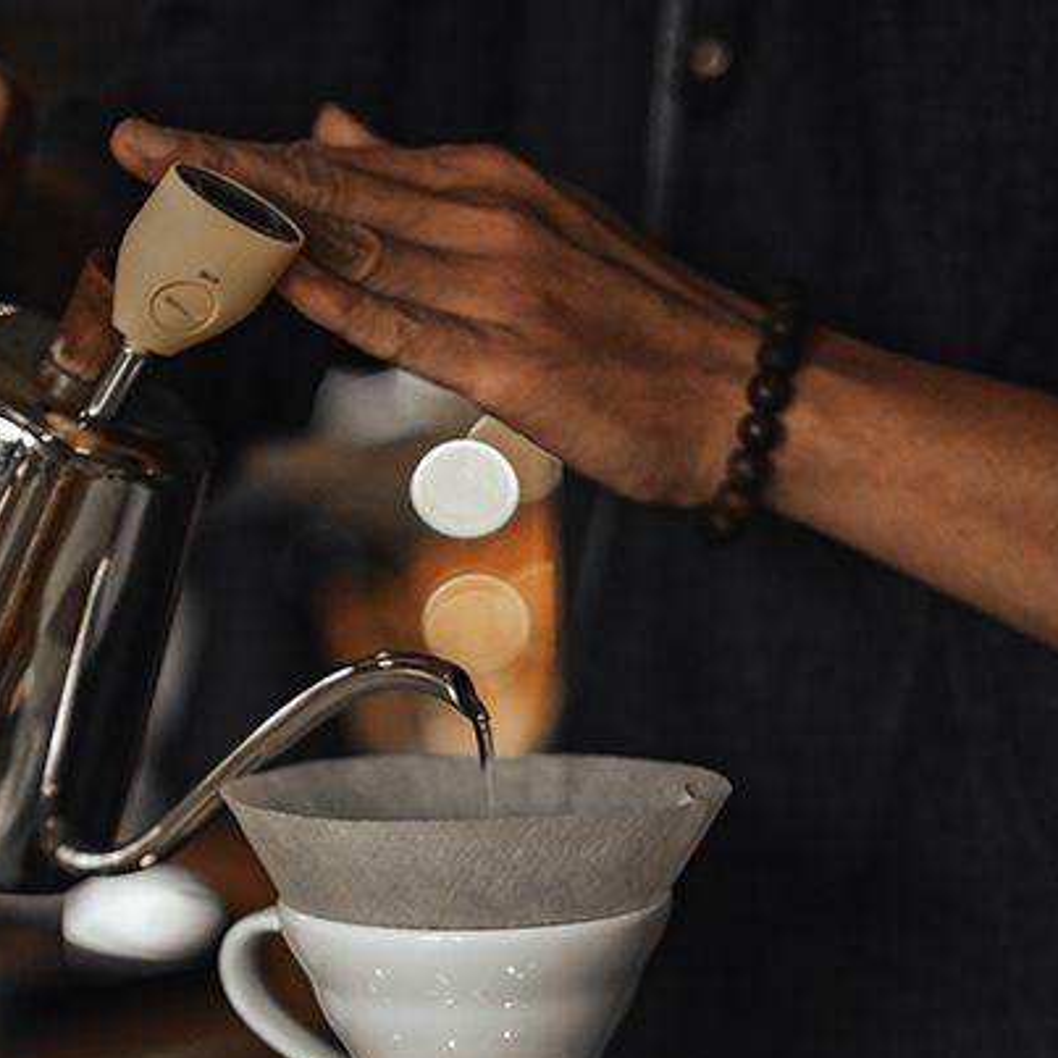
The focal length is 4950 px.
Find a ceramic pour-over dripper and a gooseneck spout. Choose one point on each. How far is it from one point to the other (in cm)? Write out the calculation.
Ceramic pour-over dripper: at (468, 985), depth ≈ 132.2 cm
Gooseneck spout: at (279, 741), depth ≈ 137.7 cm
Gap in the image plane ≈ 8.5 cm
Depth gap = 137.7 - 132.2 = 5.5 cm
Distance = sqrt(gap in the image plane^2 + depth gap^2) = sqrt(8.5^2 + 5.5^2) = 10.1 cm
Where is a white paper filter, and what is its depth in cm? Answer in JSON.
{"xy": [473, 838], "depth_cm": 129.5}
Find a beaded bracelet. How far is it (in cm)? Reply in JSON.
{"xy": [760, 413], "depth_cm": 149.7}
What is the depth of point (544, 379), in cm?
146.0
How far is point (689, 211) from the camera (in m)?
1.75
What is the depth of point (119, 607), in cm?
143.8
